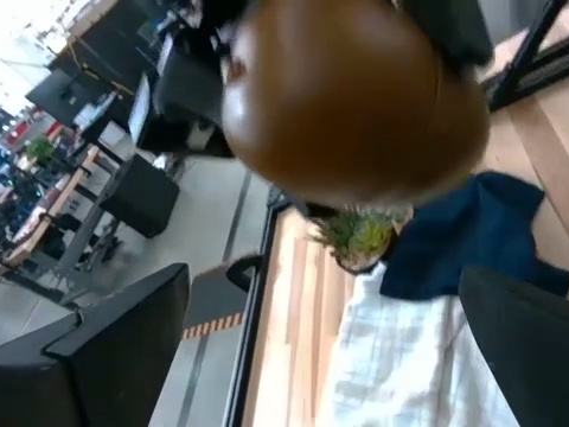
How far from the camera would you say the brown ball is?
Answer: ~7.3 centimeters.
How far do the fingertips need to slide left or right to match up with the brown ball?
Answer: 0.1 centimeters to the right.
